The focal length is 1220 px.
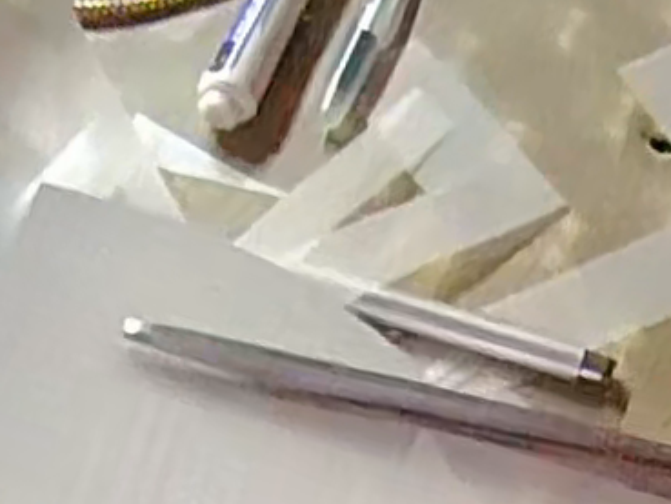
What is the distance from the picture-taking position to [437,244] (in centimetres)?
28.6

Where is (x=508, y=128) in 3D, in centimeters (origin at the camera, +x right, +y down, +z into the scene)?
(4.4, -3.2, 31.1)

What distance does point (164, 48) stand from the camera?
0.332 meters

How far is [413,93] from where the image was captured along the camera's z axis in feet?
1.030

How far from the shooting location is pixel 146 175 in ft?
0.944

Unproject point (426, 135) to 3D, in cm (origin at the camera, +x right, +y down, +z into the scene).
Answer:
(2.3, -2.9, 30.5)

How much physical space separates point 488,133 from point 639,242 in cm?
4.7

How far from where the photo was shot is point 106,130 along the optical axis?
290mm

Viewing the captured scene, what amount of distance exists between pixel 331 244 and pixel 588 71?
3.72 inches

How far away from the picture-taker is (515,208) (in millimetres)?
295

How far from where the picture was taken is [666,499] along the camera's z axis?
6.04 inches

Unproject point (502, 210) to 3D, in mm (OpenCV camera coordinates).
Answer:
(41, -10, 295)

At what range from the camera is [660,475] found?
15.4 cm

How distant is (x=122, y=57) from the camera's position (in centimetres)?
32.8

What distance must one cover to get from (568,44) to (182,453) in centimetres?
21.9

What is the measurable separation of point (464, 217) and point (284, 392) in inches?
5.89
